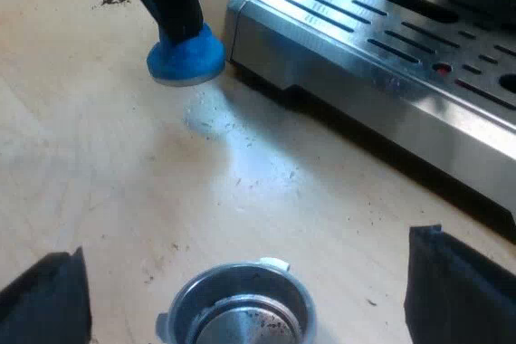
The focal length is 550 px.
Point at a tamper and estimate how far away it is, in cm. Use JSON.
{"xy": [186, 57], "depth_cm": 33.5}
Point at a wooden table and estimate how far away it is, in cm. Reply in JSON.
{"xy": [45, 157], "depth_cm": 35.9}
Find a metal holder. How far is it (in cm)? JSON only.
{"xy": [240, 315], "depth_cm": 25.2}
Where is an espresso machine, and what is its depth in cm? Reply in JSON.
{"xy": [362, 48], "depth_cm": 33.3}
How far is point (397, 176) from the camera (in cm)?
33.2
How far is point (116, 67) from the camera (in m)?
0.44
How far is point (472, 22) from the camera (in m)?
0.35
